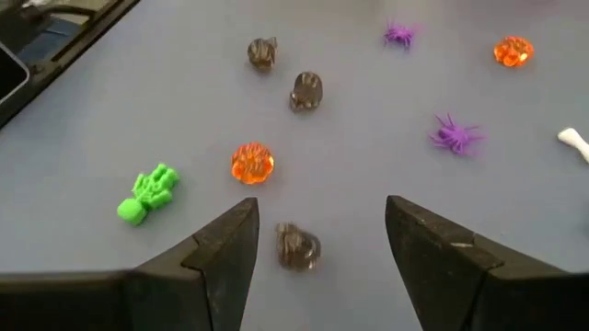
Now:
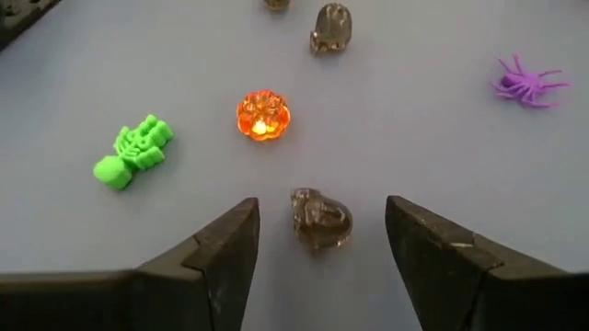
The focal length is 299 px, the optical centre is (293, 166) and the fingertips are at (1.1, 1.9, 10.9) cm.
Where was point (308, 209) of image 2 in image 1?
[287, 240]
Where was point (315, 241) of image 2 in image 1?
[293, 265]
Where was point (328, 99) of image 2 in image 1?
[304, 149]
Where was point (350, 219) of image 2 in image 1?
[320, 248]
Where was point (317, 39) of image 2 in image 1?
[295, 98]
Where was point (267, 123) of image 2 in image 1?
[255, 170]
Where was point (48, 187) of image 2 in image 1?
[77, 223]
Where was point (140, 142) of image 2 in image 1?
[153, 187]
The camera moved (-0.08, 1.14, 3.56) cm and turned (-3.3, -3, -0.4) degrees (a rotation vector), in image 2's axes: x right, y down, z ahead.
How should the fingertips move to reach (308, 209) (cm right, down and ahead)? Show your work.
Match in image 1: (287, 240)
Lens distortion: small
With the camera's turn undone = (287, 240) rotated by (3.3, 3, 0.4) degrees = (302, 222)
Disparity in y = 222 − 209 = 13 px
Pixels from centre = 222 − 166 = 56 px
Depth = (focal length × move down − pixels from centre × move ahead) / disparity = (299 × 1.14 − 56 × 3.56) / 13 = (340.86 − 199.36) / 13 = 141.5 / 13 = 10.9 cm
Right of the camera = (x − centre x) × depth / focal length = (308 − 293) × 10.9 / 299 = 0.5 cm
Down from the camera = (y − centre y) × depth / focal length = (209 − 166) × 10.9 / 299 = 1.6 cm
From the fingertips = (right, down, depth) − fingertips = (0.5, 1.6, 10.9) − (1.1, 1.9, 10.9) = (-0.6, -0.3, 0.0) cm
Between the fingers? yes
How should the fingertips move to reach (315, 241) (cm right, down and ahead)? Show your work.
Match in image 1: (293, 265)
Lens distortion: small
With the camera's turn undone = (293, 265) rotated by (3.3, 3, 0.4) degrees = (308, 246)
Disparity in x = 308 − 315 = -7 px, too small to triangulate
Estimated depth ≈ 10.5 cm
Right of the camera = (x − centre x) × depth / focal length = (315 − 293) × 10.5 / 299 = 0.8 cm
Down from the camera = (y − centre y) × depth / focal length = (241 − 166) × 10.5 / 299 = 2.6 cm
From the fingertips = (right, down, depth) − fingertips = (0.8, 2.6, 10.5) − (1.1, 1.9, 10.9) = (-0.3, 0.7, -0.4) cm
Between the fingers? yes
